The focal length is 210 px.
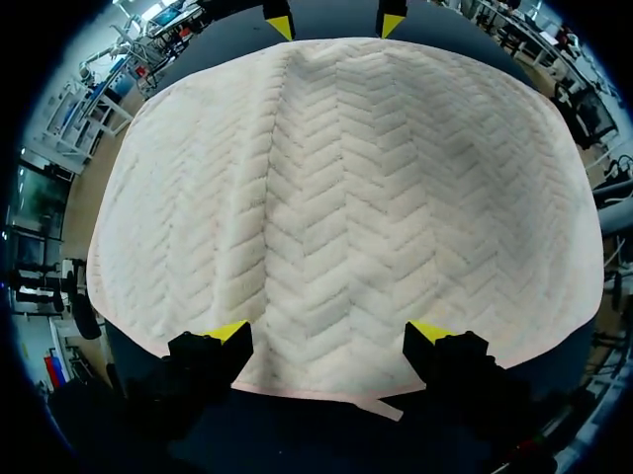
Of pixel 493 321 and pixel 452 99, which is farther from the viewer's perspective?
pixel 452 99

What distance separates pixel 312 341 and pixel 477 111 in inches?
9.12

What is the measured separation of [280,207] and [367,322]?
84 mm

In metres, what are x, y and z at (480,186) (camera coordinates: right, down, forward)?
(0.111, -0.043, 0.116)

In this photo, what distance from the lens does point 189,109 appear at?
151mm

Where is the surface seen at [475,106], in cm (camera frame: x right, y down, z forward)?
(14.0, -13.0, 12.5)

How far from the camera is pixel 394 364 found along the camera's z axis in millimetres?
106

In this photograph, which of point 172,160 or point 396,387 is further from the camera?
point 172,160

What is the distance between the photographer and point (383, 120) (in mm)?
128

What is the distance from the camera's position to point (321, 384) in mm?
107

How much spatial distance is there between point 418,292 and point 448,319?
0.093 feet

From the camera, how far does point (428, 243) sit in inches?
4.53

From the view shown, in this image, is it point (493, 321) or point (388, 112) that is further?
point (388, 112)

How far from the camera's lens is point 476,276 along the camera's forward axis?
109 millimetres

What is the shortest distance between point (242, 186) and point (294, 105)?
77 mm

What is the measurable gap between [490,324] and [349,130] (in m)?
0.166

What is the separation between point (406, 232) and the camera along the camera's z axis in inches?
4.61

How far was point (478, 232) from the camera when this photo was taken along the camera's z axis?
112mm

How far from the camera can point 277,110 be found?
13.4 centimetres

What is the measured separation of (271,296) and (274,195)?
61mm

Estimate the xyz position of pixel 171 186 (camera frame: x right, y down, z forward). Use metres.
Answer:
(-0.129, -0.050, 0.136)
